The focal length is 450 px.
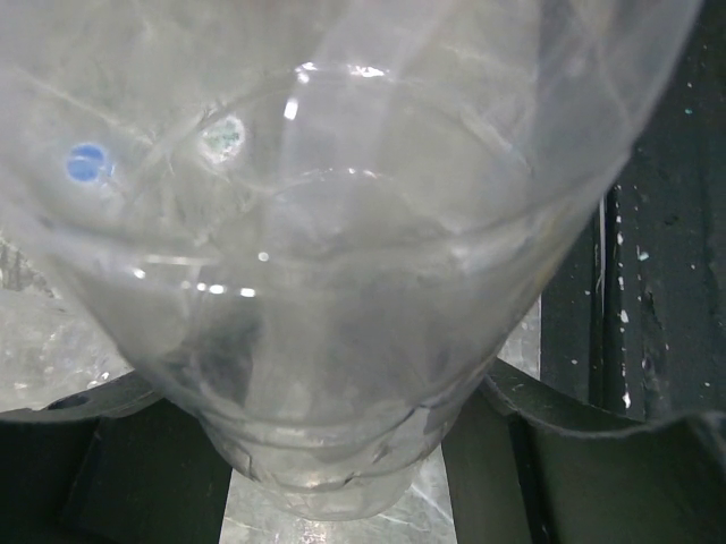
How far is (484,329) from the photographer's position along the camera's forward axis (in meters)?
0.221

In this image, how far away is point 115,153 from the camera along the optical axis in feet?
0.876

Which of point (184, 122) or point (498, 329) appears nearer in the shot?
point (498, 329)

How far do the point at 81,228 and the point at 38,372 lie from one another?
0.271ft

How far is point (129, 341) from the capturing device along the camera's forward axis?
235 millimetres

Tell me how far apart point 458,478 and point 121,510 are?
0.074 m

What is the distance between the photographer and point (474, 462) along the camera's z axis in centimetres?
9.2

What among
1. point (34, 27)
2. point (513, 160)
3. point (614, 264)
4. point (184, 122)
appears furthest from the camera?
point (34, 27)

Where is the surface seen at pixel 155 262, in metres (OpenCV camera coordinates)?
(-0.109, -0.007, 0.235)

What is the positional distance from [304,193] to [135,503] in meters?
0.188

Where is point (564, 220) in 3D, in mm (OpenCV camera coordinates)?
(107, -29, 233)

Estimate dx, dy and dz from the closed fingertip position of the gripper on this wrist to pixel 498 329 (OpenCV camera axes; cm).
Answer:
(7.5, 1.0, 7.4)

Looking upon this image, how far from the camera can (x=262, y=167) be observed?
25.0 centimetres

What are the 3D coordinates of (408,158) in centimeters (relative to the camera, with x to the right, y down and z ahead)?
(2.6, -6.4, 24.2)

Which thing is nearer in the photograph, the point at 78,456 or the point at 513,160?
the point at 78,456

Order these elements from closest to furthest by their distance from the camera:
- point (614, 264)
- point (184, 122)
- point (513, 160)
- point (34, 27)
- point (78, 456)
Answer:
1. point (78, 456)
2. point (614, 264)
3. point (513, 160)
4. point (184, 122)
5. point (34, 27)

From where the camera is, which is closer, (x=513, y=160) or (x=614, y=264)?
(x=614, y=264)

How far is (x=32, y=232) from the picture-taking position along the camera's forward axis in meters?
0.260

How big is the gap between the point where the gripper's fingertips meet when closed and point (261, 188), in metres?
0.127

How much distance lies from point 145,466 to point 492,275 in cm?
18.3

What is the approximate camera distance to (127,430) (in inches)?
2.71

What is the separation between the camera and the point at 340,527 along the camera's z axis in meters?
0.203

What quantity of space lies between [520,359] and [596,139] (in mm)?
127

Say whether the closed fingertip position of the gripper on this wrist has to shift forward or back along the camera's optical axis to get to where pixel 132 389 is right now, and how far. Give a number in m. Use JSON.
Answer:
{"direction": "back", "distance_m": 0.064}

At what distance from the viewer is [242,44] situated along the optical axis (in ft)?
0.903

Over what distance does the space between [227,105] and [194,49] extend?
49mm

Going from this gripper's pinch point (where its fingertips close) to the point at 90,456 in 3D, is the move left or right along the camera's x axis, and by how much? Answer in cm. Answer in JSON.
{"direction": "left", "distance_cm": 3.1}
